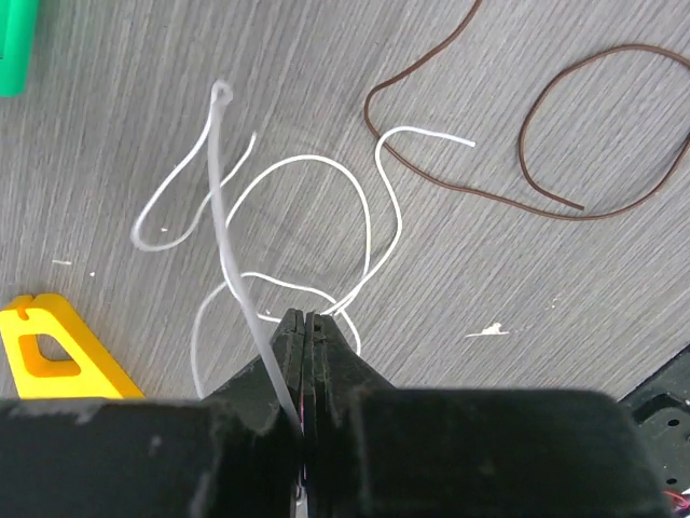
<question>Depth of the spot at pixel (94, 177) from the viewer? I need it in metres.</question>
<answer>0.228 m</answer>
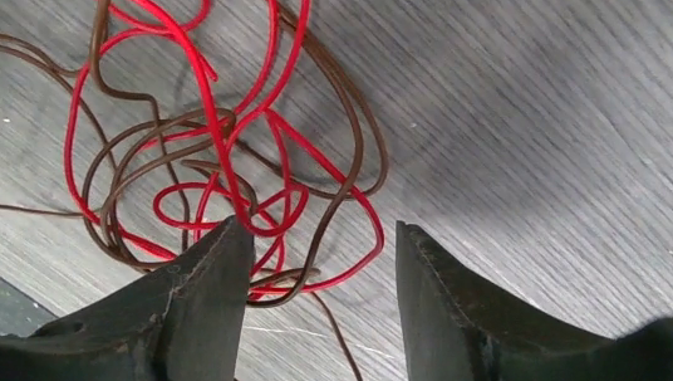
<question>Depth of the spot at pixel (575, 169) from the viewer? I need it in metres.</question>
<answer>0.135 m</answer>
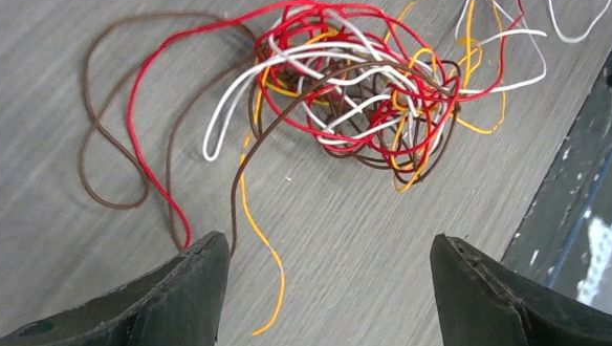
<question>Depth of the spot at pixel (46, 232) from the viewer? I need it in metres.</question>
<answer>0.192 m</answer>
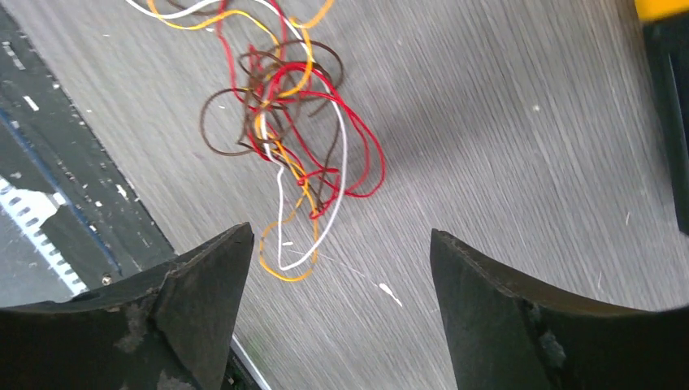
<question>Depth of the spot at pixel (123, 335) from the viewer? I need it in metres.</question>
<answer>0.065 m</answer>
